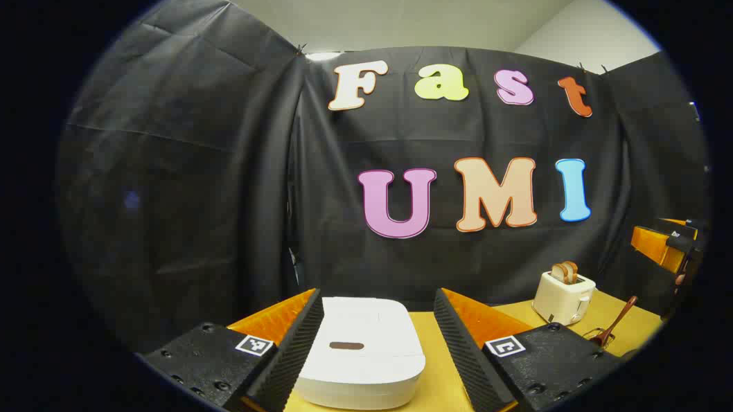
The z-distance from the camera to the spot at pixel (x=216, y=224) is 54.7cm.
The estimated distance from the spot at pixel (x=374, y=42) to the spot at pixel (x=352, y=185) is 99.3cm.
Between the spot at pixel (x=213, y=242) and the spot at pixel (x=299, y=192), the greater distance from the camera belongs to the spot at pixel (x=299, y=192).
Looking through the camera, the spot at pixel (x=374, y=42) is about 95.5cm away.
